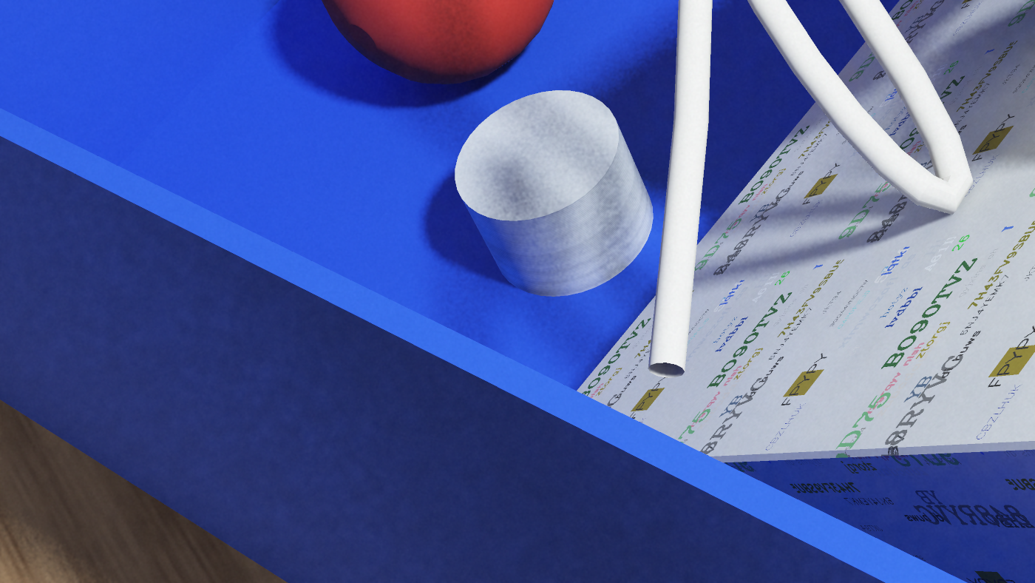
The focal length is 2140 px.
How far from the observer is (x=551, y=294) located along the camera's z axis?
0.524 m

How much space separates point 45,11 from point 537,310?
0.534 feet

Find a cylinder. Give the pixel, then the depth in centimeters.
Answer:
[554, 192], 50.5 centimeters

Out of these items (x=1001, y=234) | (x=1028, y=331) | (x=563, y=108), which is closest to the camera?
(x=1028, y=331)

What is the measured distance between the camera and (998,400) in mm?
296

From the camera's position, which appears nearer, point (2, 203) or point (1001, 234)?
point (1001, 234)

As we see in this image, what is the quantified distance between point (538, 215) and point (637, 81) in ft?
0.249

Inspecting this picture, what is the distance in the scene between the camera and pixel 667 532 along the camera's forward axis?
0.942 ft

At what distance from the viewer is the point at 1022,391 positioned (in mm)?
292

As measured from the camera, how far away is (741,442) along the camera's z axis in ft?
1.165

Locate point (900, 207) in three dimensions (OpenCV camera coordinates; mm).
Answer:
(69, -15, 383)

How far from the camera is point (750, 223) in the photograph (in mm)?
444

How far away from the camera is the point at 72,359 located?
1.524 ft

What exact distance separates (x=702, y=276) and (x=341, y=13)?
6.29 inches

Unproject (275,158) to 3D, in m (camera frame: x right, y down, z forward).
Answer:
(-0.067, -0.037, 0.592)

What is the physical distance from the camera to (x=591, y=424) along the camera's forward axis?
10.94 inches

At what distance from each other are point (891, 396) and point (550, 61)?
0.890 feet

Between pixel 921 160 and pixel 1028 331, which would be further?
pixel 921 160
